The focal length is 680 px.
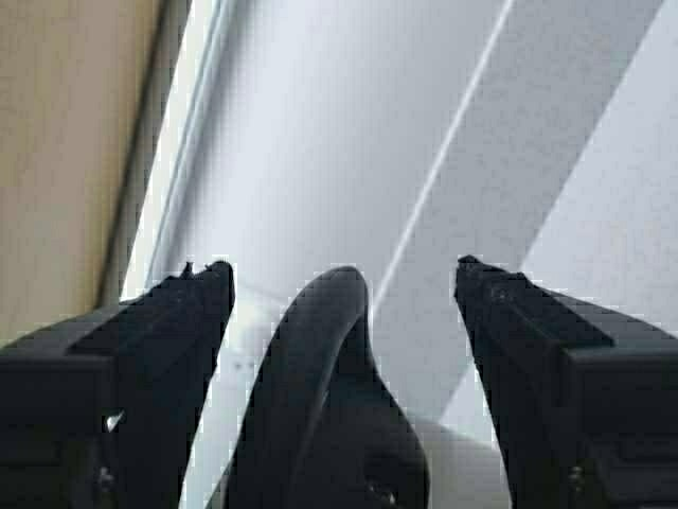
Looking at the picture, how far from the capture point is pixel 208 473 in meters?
0.684

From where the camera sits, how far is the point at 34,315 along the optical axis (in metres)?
0.521

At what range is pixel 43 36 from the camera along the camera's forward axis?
36.7 centimetres

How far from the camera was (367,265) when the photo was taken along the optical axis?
577mm

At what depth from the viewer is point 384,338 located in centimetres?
57.9

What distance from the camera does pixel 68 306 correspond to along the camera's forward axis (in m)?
0.572

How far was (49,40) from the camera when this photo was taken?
373 millimetres
